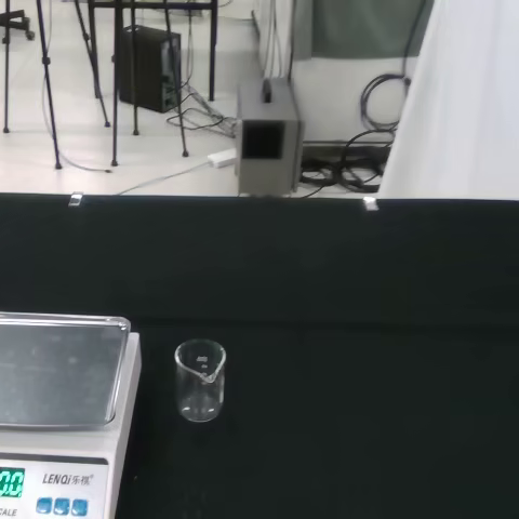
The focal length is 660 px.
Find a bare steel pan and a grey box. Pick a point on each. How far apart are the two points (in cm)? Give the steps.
Bare steel pan: pixel (30, 367), depth ≈ 67.7 cm
Grey box: pixel (268, 136), depth ≈ 232.8 cm
Difference in the image plane ≈ 72.4 cm
Depth difference = 232.8 − 67.7 = 165.1 cm
Distance = √(difference in the image plane² + depth difference²) = √(72.4² + 165.1²) = 180.3 cm
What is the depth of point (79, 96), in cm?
346.0
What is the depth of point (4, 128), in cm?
310.8
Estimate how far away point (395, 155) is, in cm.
190.9
